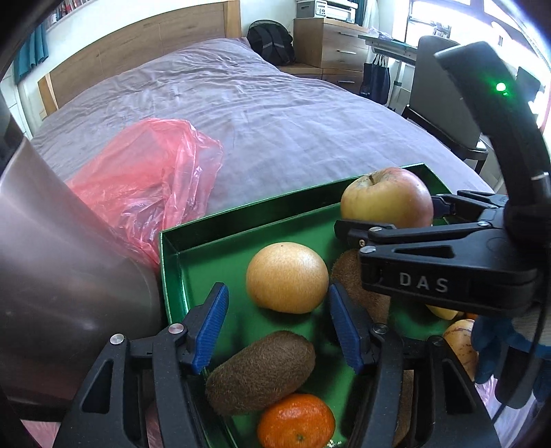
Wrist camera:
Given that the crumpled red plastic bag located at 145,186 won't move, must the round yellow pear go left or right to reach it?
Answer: left
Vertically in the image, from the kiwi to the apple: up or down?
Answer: up
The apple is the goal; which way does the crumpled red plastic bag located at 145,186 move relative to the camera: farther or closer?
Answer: closer
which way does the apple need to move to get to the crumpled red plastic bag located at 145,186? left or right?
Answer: left
